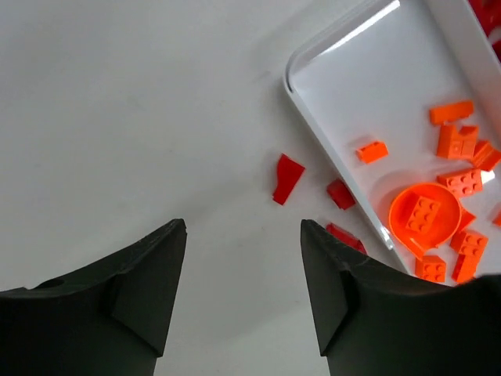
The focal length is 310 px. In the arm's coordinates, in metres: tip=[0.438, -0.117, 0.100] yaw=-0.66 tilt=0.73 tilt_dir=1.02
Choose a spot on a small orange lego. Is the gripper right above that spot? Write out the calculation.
Small orange lego: pixel (373, 152)
Where the gripper would land: (256, 195)
Offset right in the image ≈ 0.080 m
Offset up in the image ≈ 0.033 m
Image right, in the arm's axes = (cos(yaw), sin(yaw)) = (cos(-0.66), sin(-0.66)) = (0.790, -0.613)
Image up, in the arm's axes = (-sin(yaw), cos(yaw)) = (0.613, 0.790)
Move = offset right × image right + offset up × image up = 0.080 × (0.790, -0.613) + 0.033 × (0.613, 0.790) = (0.083, -0.023) m
New position = tip + move = (0.438, -0.117) + (0.083, -0.023) = (0.521, -0.140) m
Distance to move = √(0.083² + (-0.023)²) = 0.086 m
Lined up (within 0.02 m)? 0.086 ≥ 0.02, so no
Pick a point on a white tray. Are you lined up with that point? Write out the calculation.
White tray: pixel (364, 82)
Where the gripper would land: (256, 195)
Offset right in the image ≈ 0.075 m
Offset up in the image ≈ 0.080 m
Image right, in the arm's axes = (cos(yaw), sin(yaw)) = (cos(-0.66), sin(-0.66)) = (0.790, -0.613)
Image up, in the arm's axes = (-sin(yaw), cos(yaw)) = (0.613, 0.790)
Move = offset right × image right + offset up × image up = 0.075 × (0.790, -0.613) + 0.080 × (0.613, 0.790) = (0.108, 0.017) m
New position = tip + move = (0.438, -0.117) + (0.108, 0.017) = (0.546, -0.100) m
Distance to move = √(0.108² + 0.017²) = 0.109 m
Lined up (within 0.02 m)? 0.109 ≥ 0.02, so no
